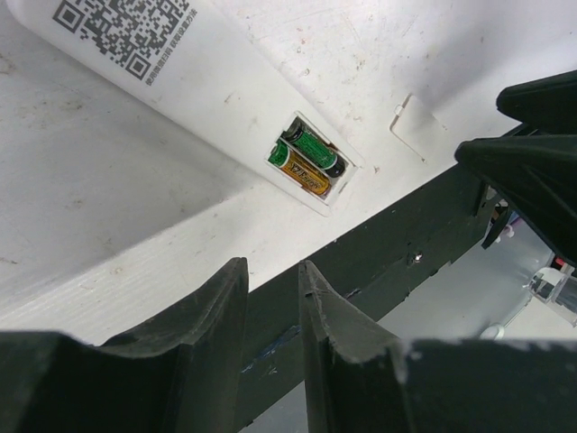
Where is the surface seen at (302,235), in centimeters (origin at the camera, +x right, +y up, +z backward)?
(0.8, -1.1, -22.8)

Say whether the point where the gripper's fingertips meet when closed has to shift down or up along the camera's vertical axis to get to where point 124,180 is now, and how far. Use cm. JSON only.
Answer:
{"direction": "up", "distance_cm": 3.2}

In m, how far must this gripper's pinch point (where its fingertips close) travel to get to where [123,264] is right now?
0.063

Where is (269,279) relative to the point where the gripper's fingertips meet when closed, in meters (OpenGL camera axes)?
(-0.005, -0.018, -0.078)

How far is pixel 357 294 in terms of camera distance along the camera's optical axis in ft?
0.993

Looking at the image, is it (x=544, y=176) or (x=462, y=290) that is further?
(x=462, y=290)

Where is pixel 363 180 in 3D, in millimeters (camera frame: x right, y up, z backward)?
(46, 22, -239)

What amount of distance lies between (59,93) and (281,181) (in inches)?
3.36

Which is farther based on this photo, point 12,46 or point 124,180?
point 124,180

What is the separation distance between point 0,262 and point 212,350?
9.3 cm

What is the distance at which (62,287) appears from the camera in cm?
14.8

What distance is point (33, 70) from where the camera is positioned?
4.36 inches

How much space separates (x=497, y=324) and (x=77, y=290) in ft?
2.405

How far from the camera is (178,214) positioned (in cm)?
16.6

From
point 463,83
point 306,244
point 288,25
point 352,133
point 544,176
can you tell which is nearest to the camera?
point 288,25

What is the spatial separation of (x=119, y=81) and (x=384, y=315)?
314 mm

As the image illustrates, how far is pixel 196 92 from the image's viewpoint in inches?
4.80

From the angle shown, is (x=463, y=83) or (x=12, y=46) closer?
(x=12, y=46)

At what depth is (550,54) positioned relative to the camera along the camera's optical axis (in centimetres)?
32.0

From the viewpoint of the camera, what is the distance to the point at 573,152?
0.517 feet

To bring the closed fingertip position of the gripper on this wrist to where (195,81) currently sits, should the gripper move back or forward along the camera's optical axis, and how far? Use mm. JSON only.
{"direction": "back", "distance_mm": 29}

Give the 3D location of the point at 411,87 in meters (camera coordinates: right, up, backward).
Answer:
(0.071, 0.074, -0.225)

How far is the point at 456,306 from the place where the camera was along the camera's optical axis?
50.7cm

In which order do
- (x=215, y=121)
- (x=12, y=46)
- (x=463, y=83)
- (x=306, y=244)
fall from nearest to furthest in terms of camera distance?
(x=12, y=46) < (x=215, y=121) < (x=306, y=244) < (x=463, y=83)

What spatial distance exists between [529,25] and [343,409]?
0.319 metres

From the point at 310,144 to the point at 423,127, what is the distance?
0.119 meters

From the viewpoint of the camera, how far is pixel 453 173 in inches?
12.34
